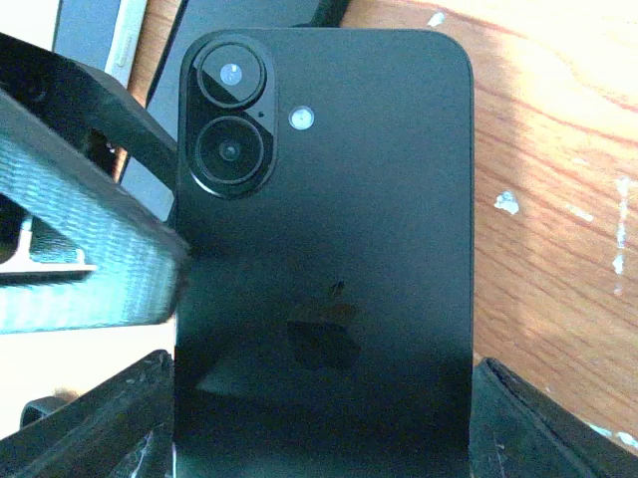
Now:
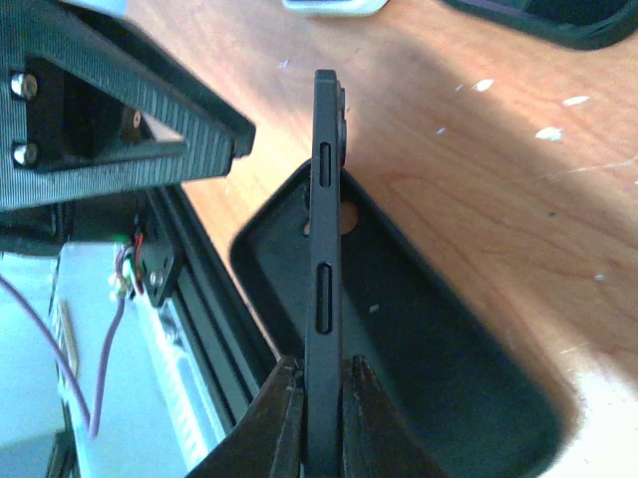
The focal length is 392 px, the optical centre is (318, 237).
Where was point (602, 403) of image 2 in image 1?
out of view
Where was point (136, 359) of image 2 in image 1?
out of view
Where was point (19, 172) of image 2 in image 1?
out of view
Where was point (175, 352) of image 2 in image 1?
out of view
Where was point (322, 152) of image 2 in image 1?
moved
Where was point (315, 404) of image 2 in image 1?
moved
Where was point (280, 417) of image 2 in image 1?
on the gripper
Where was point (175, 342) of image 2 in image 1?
out of view
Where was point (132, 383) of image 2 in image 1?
out of view
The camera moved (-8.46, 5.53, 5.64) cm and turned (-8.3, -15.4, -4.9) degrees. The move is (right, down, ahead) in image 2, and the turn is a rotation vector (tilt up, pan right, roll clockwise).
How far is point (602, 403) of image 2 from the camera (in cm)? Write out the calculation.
In image 1: out of view, so can't triangulate
Estimated depth ≈ 11.2 cm
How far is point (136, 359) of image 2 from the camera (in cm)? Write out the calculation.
In image 1: out of view, so can't triangulate
Estimated depth ≈ 39.9 cm
